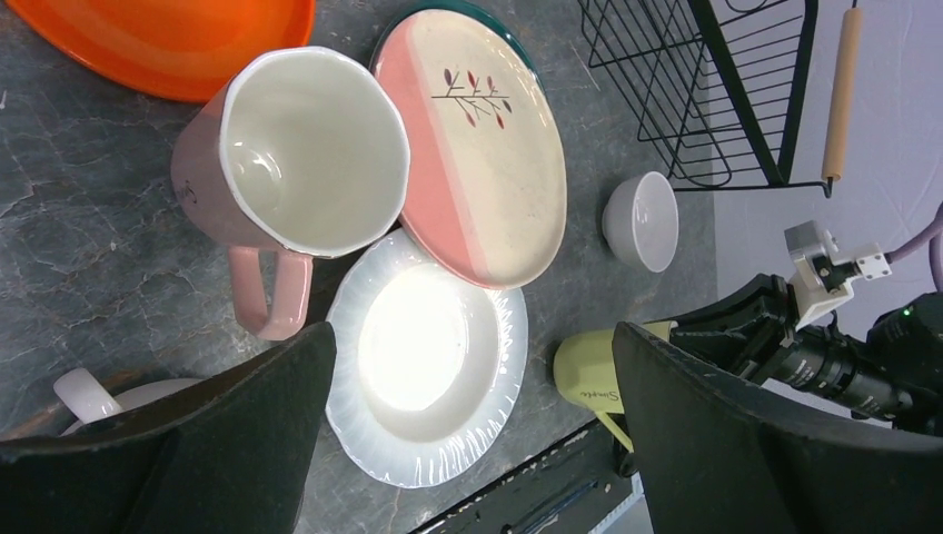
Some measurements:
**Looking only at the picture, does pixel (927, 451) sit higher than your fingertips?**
No.

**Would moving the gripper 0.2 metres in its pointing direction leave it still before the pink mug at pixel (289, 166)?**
No.

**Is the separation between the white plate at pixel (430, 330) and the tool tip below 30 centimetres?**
Yes.

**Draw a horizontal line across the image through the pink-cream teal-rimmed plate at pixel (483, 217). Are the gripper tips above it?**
No.

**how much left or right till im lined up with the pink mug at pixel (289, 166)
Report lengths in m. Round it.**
0.10 metres left.

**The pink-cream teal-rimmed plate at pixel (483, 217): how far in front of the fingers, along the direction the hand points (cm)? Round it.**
17 centimetres.

